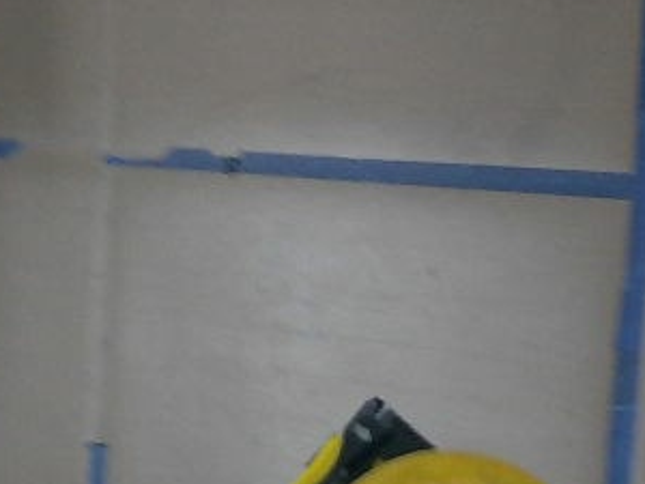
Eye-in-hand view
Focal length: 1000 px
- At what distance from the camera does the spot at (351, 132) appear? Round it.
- approx. 17 in
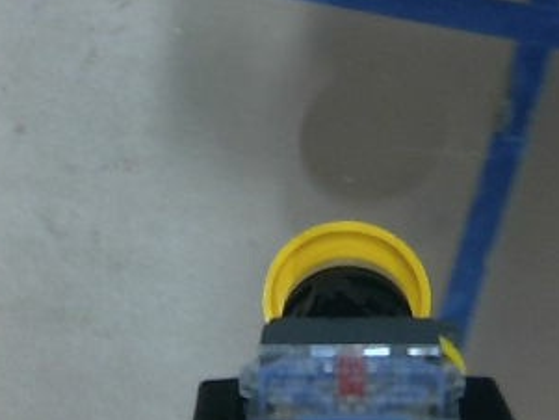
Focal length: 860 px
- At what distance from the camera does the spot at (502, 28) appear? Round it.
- approx. 9 in
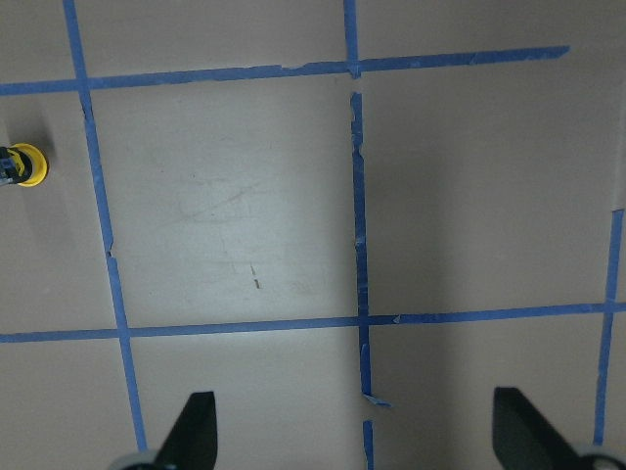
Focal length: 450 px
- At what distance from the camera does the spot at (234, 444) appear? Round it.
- approx. 19 in
